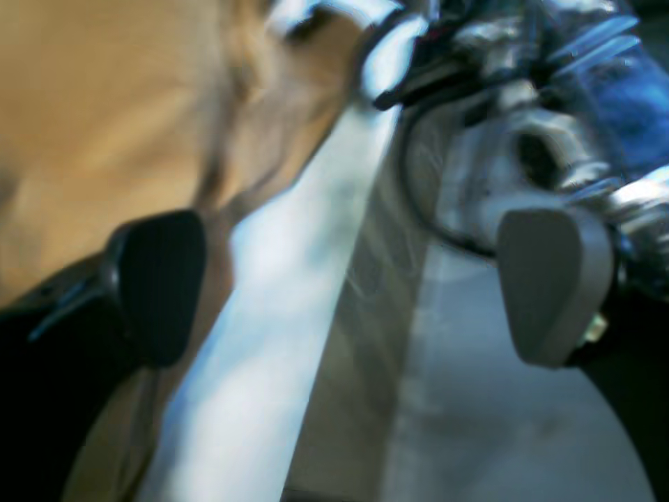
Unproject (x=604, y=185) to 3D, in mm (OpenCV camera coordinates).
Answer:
(122, -30, 163)

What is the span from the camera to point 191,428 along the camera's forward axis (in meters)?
0.190

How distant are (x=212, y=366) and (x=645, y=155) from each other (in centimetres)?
23.0

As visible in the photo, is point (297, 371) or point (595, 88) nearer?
point (595, 88)

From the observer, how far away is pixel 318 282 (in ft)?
0.823

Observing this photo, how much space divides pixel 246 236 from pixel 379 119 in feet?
0.518

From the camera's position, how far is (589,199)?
0.165 m

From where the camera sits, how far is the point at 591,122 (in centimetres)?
16.4

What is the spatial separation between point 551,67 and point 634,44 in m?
0.036

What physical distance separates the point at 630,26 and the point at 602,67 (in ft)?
0.063

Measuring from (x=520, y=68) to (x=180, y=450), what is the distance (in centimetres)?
24.3

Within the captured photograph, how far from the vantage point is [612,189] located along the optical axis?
16.2 centimetres

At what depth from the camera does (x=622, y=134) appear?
0.160 metres

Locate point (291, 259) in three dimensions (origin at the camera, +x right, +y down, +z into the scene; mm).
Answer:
(-26, 5, 238)

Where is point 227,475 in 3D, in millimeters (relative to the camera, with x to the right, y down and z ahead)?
(-56, 117, 200)

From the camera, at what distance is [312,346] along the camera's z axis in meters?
0.244

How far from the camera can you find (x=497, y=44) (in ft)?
0.586

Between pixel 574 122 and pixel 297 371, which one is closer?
pixel 574 122

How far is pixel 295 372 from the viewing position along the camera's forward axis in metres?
0.234
